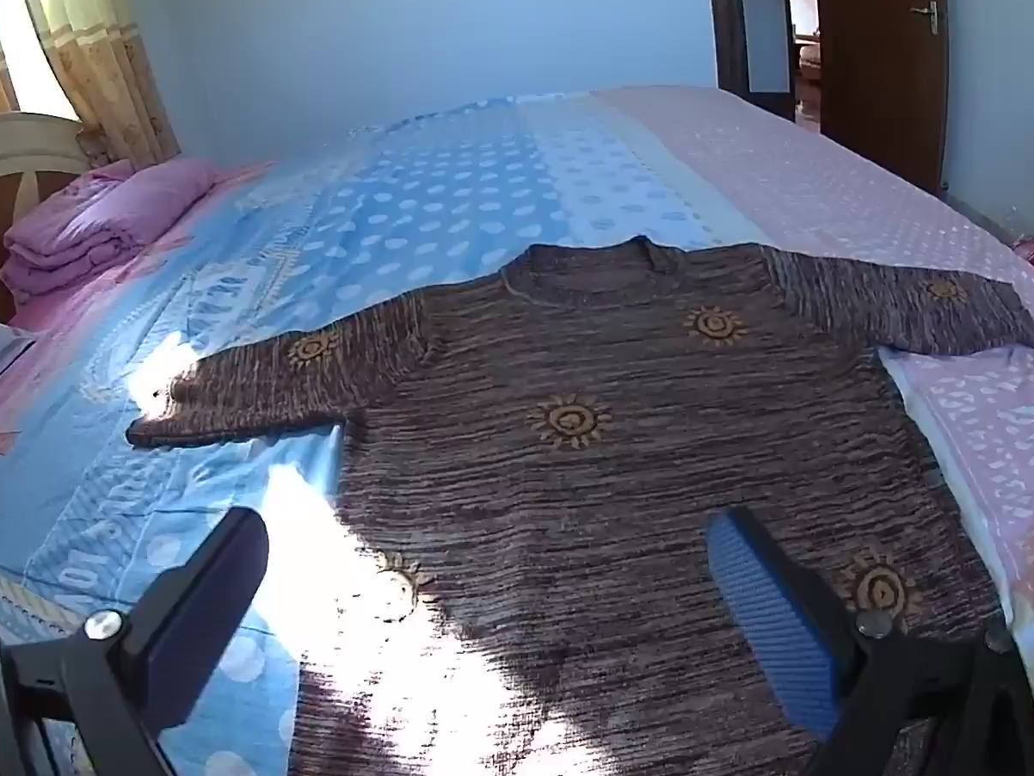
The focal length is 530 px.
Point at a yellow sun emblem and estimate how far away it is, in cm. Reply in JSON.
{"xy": [575, 421], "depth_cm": 34.5}
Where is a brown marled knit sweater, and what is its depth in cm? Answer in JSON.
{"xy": [537, 697], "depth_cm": 21.6}
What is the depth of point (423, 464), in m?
0.345
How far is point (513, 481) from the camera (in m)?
0.315
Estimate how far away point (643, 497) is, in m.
0.289
